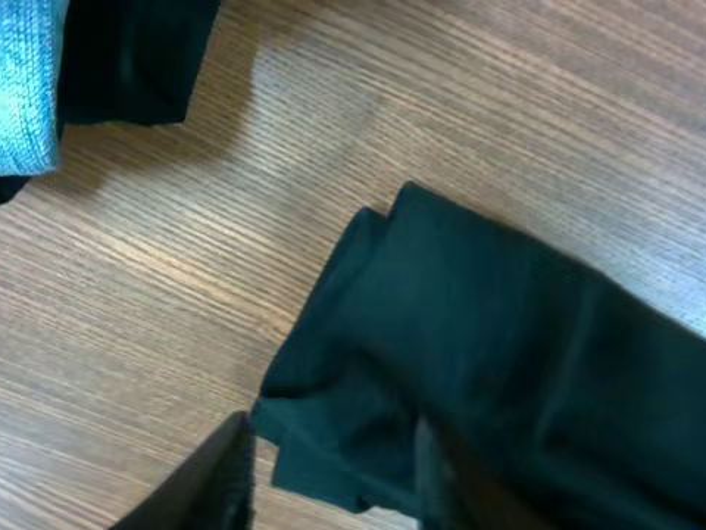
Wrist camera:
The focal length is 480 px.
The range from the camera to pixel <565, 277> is 7 inches.
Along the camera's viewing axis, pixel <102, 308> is 7 inches out.
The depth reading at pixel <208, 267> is 7 inches.
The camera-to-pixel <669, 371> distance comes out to 8 inches.
